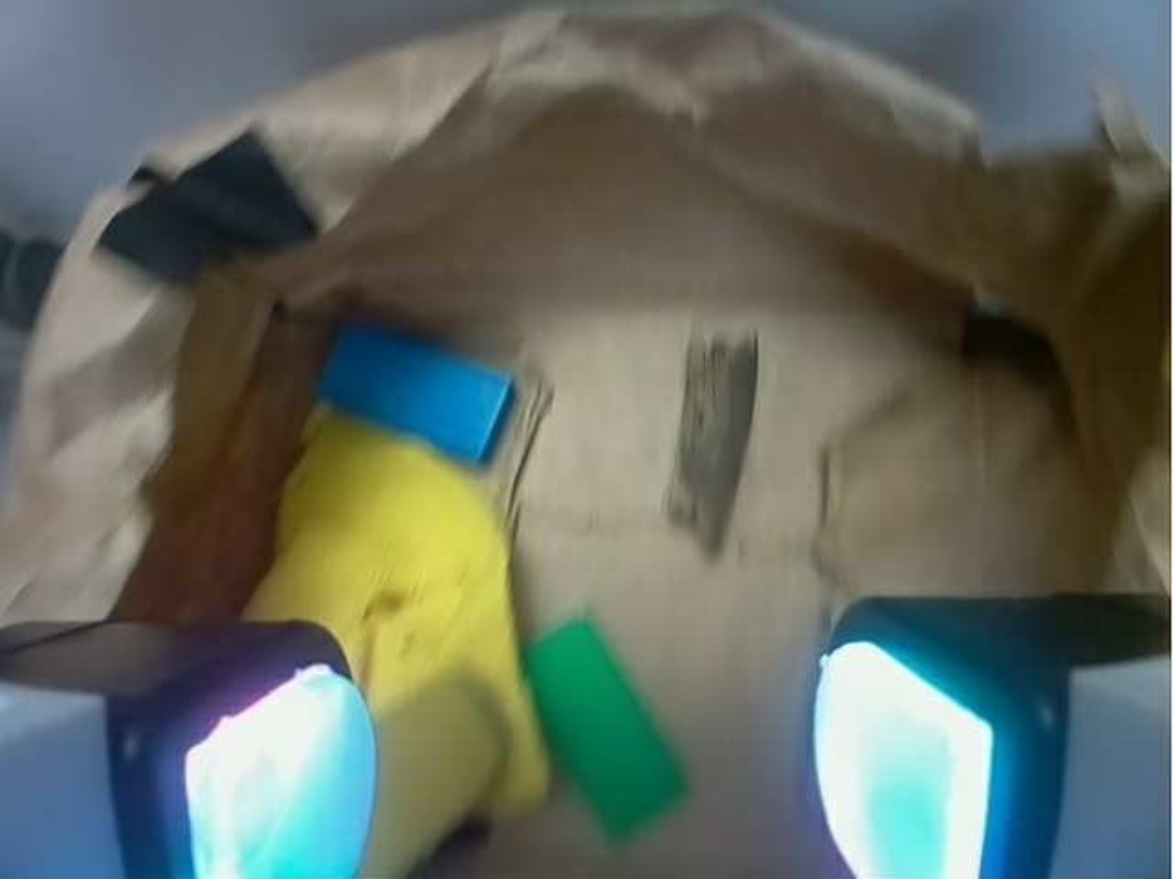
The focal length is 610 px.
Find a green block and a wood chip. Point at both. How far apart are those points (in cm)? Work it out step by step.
Green block: pixel (605, 727), depth ≈ 17.8 cm
Wood chip: pixel (717, 436), depth ≈ 19.2 cm
Gap across the image ≈ 9.4 cm
Depth gap = 19.2 - 17.8 = 1.4 cm
Distance = √(gap across the image² + depth gap²) = √(9.4² + 1.4²) = 9.5 cm
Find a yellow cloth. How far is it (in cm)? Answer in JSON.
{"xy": [385, 570], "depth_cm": 18.6}
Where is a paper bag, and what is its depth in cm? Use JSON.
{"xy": [734, 108], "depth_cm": 13.6}
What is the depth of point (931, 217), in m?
0.141
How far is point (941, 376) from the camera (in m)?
0.194
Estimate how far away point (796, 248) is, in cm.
19.4
